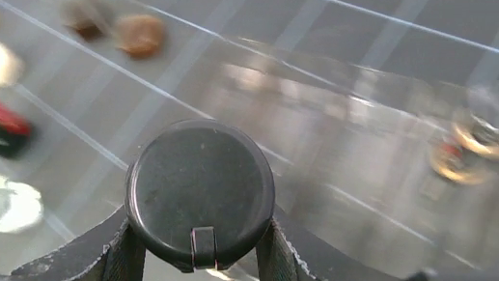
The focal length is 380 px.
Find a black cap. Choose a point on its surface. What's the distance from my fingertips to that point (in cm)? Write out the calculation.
Where the fingertips would meet: pixel (201, 202), depth ~ 14.9 cm
Black cap: pixel (200, 183), depth ~ 10.2 cm
Ahead = object depth - fingertip depth = 10.2 - 14.9 = -4.7 cm
Right of the fingertips ~ 0.0 cm
Down from the fingertips ~ -1.1 cm
Straight-line distance = sqrt(ahead**2 + right**2 + down**2) = sqrt((-4.7)**2 + 0.0**2 + (-1.1)**2) = 4.8 cm
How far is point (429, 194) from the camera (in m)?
0.356
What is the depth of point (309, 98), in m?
0.434
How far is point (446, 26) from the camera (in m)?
0.417
